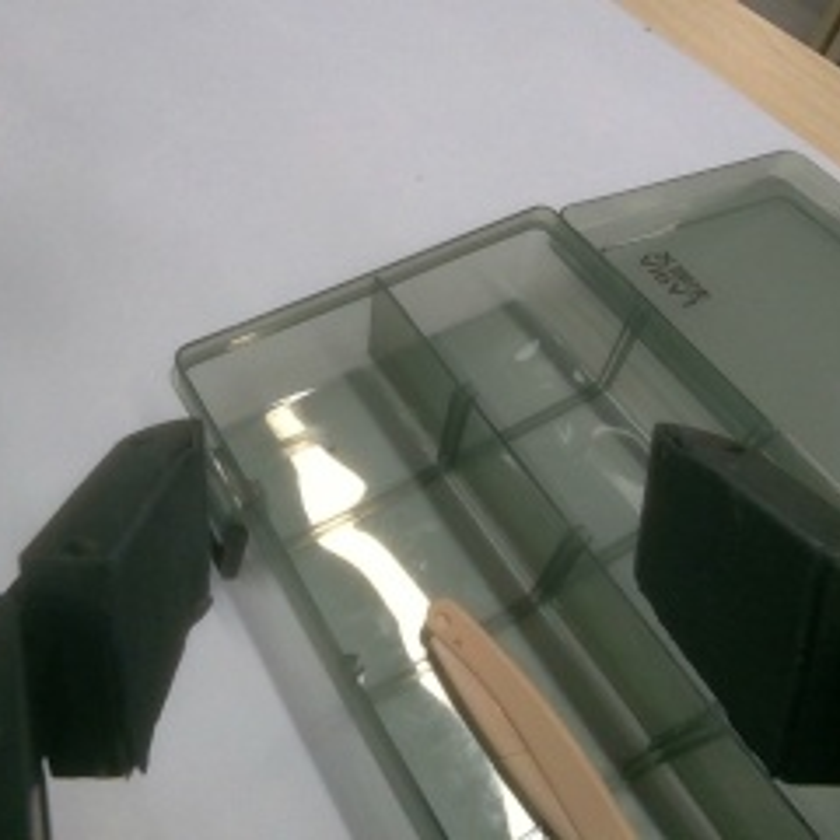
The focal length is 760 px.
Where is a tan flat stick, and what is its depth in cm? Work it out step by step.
Position in the image: (523, 719)
Edge pixels: (489, 752), (551, 708)
Span in pixels = √((551 − 489)² + (752 − 708)²) = 76 px
Physical span ≈ 1.9 cm
Distance = focal length × physical span ÷ span in pixels = 760 × 1.9 ÷ 76 = 19.0 cm
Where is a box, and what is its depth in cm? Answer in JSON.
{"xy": [806, 351], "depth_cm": 26.2}
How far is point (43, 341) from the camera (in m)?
0.261
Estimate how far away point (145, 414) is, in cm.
24.5
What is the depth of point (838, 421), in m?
0.248
